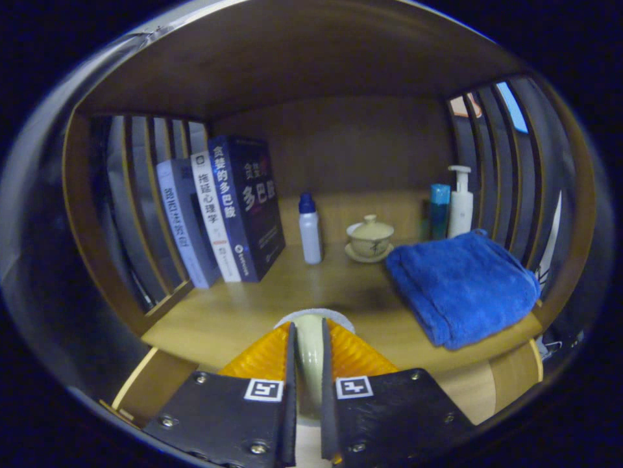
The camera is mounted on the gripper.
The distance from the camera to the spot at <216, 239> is 31.0 cm.
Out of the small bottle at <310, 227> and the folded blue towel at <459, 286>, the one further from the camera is the small bottle.
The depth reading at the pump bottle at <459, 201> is 30.7 cm.
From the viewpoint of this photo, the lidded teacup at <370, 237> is 32.7 cm away.
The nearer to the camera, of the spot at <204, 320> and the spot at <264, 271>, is the spot at <204, 320>.
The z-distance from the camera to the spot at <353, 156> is 39.3 cm.
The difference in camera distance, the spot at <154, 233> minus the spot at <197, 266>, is 13.5 cm.
